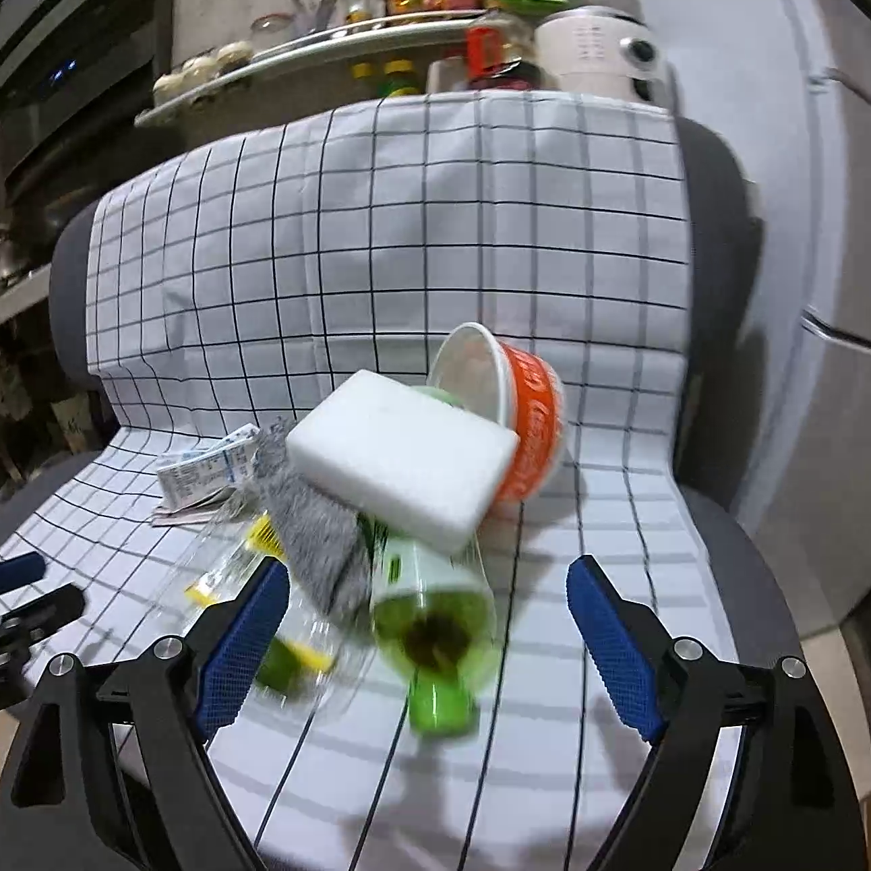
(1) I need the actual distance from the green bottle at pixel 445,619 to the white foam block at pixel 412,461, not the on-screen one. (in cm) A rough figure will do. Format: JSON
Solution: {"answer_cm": 9}
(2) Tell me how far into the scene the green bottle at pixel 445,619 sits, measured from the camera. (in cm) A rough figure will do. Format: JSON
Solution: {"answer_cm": 21}
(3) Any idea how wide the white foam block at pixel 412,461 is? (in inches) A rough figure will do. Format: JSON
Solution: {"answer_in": 3}
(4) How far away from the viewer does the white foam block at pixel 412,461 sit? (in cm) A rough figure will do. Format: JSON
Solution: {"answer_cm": 20}
